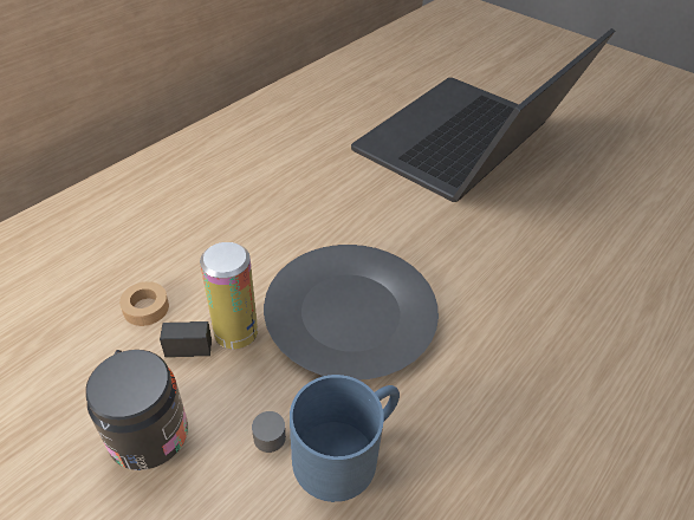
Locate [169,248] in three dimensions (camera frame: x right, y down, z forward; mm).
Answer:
(-245, -16, 829)

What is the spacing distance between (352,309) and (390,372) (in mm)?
110

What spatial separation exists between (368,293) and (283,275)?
113mm

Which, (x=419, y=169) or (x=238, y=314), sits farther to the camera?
(x=419, y=169)

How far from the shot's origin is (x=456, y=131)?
1.033 metres

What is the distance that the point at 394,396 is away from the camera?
2.007 ft

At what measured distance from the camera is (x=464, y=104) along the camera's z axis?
1097 millimetres

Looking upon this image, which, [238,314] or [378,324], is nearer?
[238,314]

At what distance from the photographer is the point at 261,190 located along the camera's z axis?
3.030ft

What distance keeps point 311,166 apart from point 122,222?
305 mm

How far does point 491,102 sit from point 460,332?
534mm

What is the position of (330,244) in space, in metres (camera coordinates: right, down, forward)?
(-0.023, -0.022, 0.848)

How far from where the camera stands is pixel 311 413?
24.48 inches

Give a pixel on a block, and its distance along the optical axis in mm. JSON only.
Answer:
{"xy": [186, 339], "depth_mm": 682}

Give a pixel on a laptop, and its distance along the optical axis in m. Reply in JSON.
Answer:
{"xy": [465, 129], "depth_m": 1.041}

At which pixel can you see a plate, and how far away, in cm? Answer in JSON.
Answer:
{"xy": [351, 311], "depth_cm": 76.0}

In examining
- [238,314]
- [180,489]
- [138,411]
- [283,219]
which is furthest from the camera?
[283,219]

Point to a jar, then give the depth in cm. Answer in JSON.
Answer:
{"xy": [137, 409], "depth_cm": 54.4}

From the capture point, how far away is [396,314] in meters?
0.759

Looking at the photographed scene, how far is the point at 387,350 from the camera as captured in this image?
28.11 inches

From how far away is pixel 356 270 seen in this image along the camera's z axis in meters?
0.806
